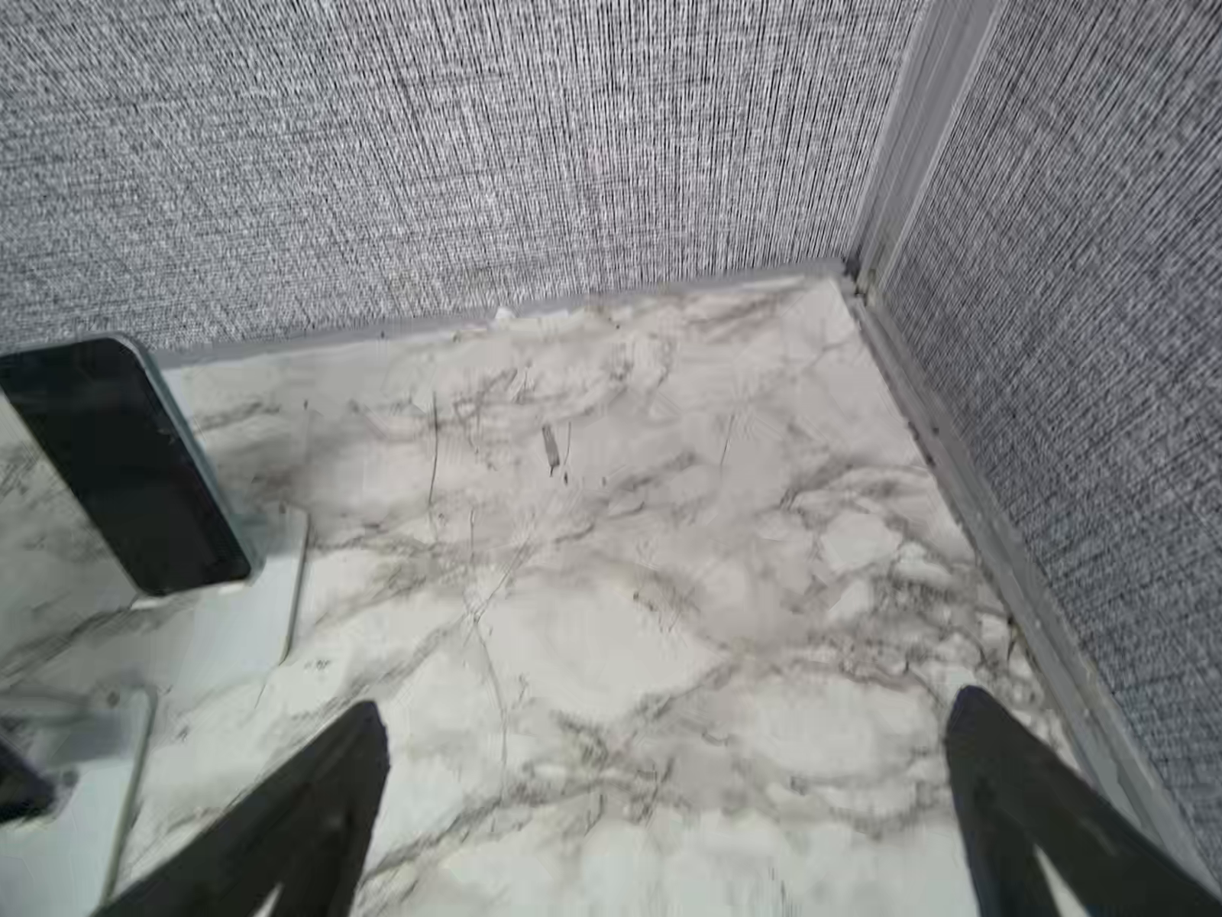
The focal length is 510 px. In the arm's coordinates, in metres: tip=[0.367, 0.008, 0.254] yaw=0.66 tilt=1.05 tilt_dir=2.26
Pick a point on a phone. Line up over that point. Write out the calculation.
Phone: at (124, 468)
Spot straight below the gripper: (653, 778)
Offset right in the image ~ -0.285 m
Offset up in the image ~ 0.135 m
Image right, in the arm's axes = (cos(yaw), sin(yaw)) = (cos(0.66), sin(0.66)) = (0.790, 0.613)
Image up, in the arm's axes = (-sin(yaw), cos(yaw)) = (-0.613, 0.790)
Move = offset right * image right + offset up * image up = -0.285 * (0.790, 0.613) + 0.135 * (-0.613, 0.790) = (-0.308, -0.068) m
Target = tip + move = (0.367, 0.008) + (-0.308, -0.068) = (0.059, -0.060) m
Distance to move = sqrt((-0.308)**2 + (-0.068)**2) = 0.315 m
Already lined up (within 0.02 m)? 0.315 >= 0.02, so no
